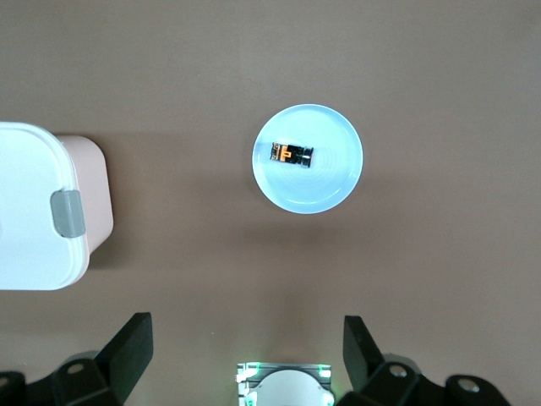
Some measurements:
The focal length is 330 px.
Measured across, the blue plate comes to 0.18 m.
